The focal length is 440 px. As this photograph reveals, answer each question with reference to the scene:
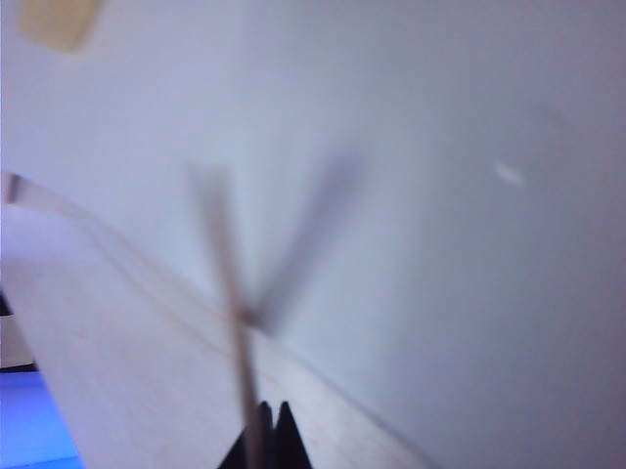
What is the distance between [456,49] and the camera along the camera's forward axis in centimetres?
11.6

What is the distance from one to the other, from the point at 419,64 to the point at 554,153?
46 millimetres

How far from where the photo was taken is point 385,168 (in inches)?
4.95

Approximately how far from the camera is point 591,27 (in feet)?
0.309

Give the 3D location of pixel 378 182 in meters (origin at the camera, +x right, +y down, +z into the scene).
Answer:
(0.017, -0.015, 0.127)

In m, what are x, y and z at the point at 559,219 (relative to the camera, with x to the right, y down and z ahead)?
(0.050, -0.003, 0.093)

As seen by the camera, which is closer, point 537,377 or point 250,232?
point 537,377

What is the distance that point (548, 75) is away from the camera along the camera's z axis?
99 millimetres

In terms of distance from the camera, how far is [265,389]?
14.7 cm

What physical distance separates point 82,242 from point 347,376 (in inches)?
8.68

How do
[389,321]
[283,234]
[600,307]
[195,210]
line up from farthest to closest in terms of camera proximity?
[195,210], [283,234], [389,321], [600,307]

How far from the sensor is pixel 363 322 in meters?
0.124

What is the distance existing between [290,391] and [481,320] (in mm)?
67

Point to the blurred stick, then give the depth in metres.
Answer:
(232, 283), 0.168 metres

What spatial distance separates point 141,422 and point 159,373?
0.085ft

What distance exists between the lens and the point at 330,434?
0.413ft

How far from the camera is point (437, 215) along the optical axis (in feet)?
0.369

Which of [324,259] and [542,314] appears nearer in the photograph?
[542,314]
